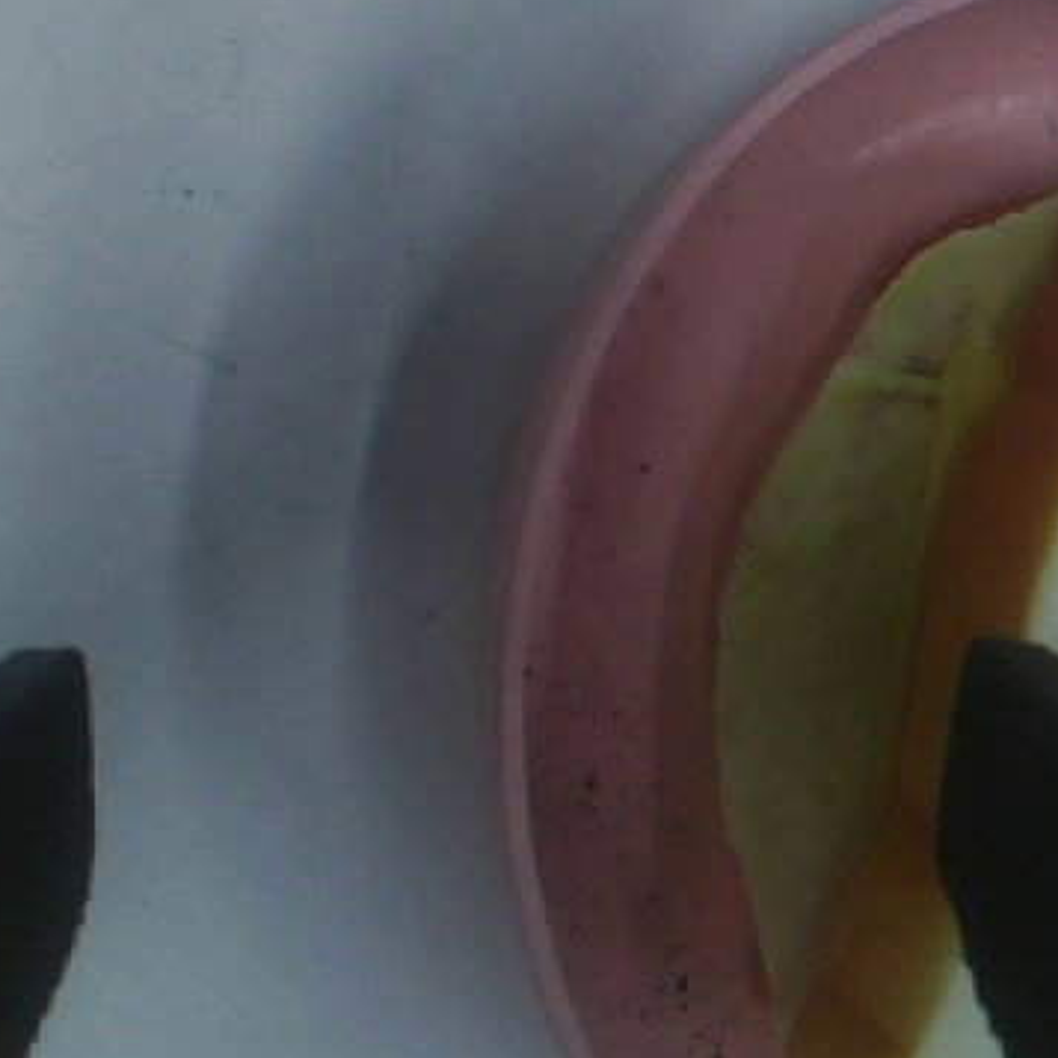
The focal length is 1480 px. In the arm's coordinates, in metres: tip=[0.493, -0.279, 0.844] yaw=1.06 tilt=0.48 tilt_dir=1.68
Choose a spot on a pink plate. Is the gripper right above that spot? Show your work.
Pink plate: at (1006, 87)
Spot straight below the gripper: (251, 542)
Offset right in the image ≈ 0.112 m
Offset up in the image ≈ 0.065 m
Image right, in the arm's axes = (cos(yaw), sin(yaw)) = (cos(1.06), sin(1.06)) = (0.489, 0.872)
Image up, in the arm's axes = (-sin(yaw), cos(yaw)) = (-0.872, 0.489)
Move = offset right × image right + offset up × image up = 0.112 × (0.489, 0.872) + 0.065 × (-0.872, 0.489) = (-0.002, 0.129) m
Goal = tip + move = (0.493, -0.279) + (-0.002, 0.129) = (0.491, -0.150) m
Distance to move = √((-0.002)² + 0.129²) = 0.129 m
Lined up (within 0.02 m)? 0.129 ≥ 0.02, so no
